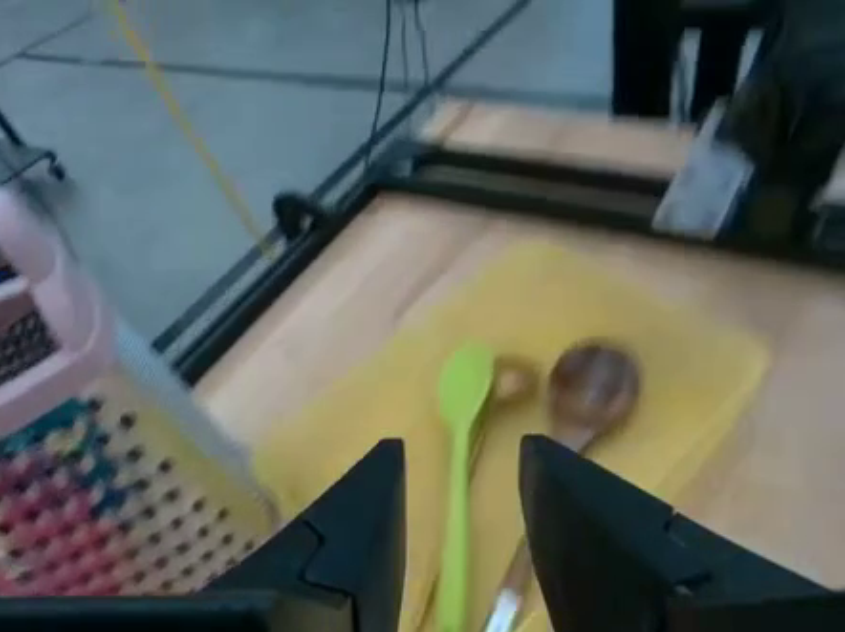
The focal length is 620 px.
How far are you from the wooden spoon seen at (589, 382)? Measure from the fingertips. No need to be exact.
The fingertips are 0.31 meters from the wooden spoon seen at (589, 382).
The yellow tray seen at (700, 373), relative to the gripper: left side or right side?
Hmm, right.
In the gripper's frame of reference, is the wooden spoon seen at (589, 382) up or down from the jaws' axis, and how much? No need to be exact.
The up/down move of the end effector in its own frame that lines it up with the wooden spoon seen at (589, 382) is 0.10 meters down.
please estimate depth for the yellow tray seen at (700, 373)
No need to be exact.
0.41 meters, roughly.
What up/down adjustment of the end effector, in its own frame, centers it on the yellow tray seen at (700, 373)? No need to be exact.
The up/down move of the end effector in its own frame that lines it up with the yellow tray seen at (700, 373) is 0.10 meters down.
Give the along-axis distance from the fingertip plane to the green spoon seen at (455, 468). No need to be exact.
0.25 meters from the fingertips.
